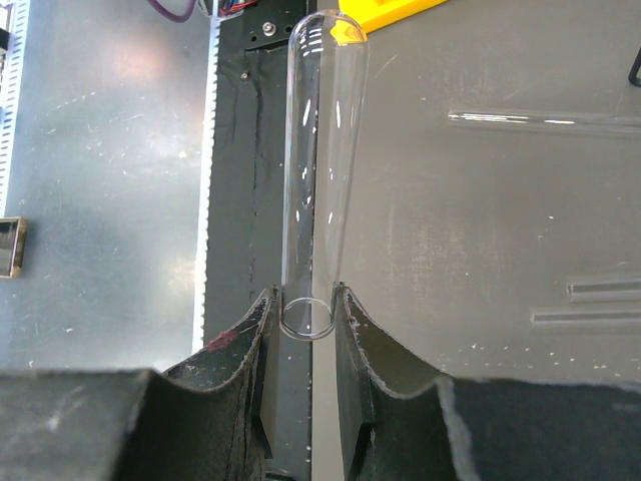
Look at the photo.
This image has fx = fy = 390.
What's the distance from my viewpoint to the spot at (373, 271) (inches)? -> 13.1
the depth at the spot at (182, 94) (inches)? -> 17.3
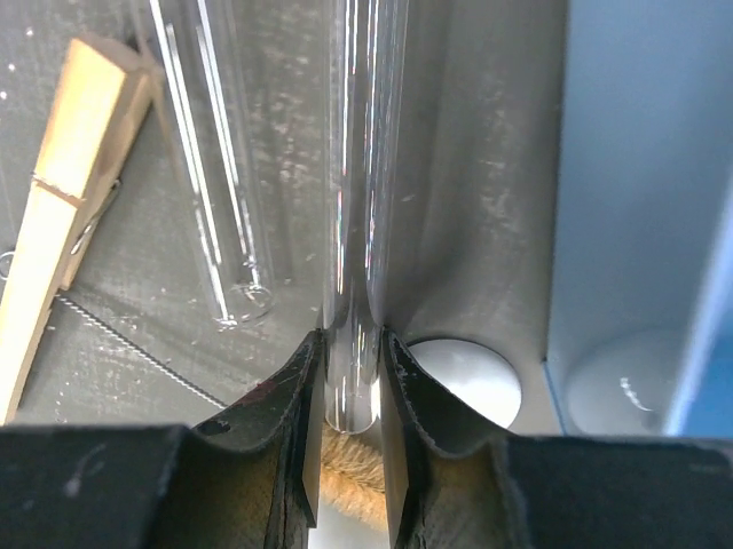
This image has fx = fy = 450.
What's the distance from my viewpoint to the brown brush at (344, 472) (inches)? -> 6.6
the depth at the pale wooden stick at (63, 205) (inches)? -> 4.5
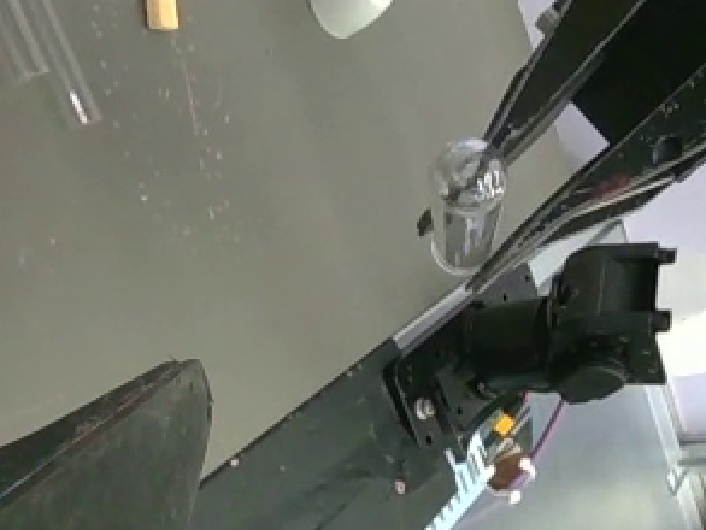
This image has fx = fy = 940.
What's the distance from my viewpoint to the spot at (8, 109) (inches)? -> 16.2
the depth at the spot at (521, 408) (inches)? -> 27.1
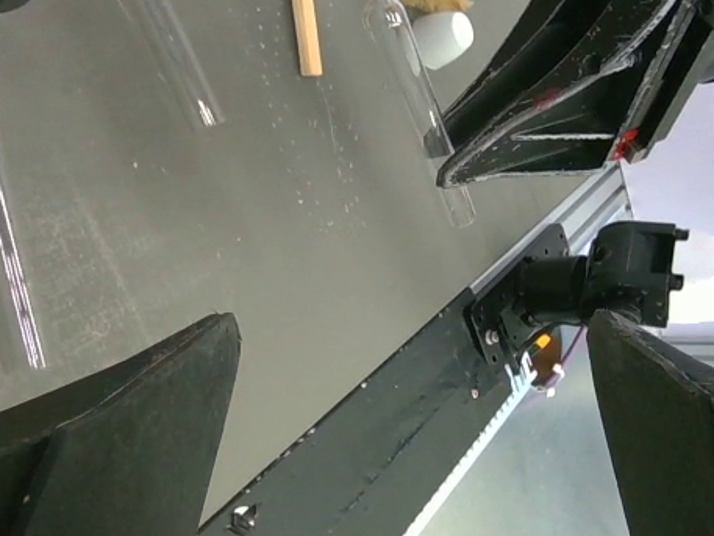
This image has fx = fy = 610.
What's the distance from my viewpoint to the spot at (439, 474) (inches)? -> 19.1
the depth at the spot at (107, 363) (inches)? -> 12.4
